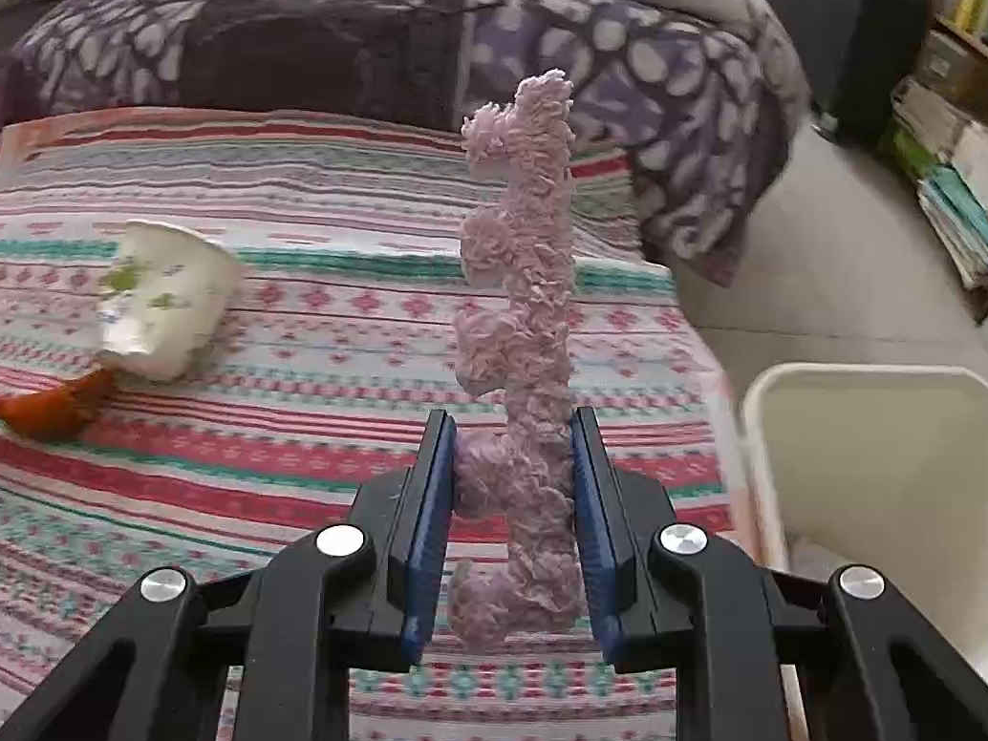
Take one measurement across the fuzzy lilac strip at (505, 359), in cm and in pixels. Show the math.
Physical size ≈ 2.5 cm
Edge pixels: (456, 359), (570, 359)
Size in the image = 570 - 456 = 114 px
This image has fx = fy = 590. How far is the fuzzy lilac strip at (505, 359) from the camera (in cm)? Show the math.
Depth = focal length · physical size / size in the image = 590 · 2.5 / 114 = 12.9 cm
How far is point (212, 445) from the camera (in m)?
0.249
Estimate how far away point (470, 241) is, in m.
0.146
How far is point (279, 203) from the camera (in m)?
0.371
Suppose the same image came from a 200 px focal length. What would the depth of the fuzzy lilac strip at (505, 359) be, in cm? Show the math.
Depth = focal length · physical size / size in the image = 200 · 2.5 / 114 = 4.4 cm
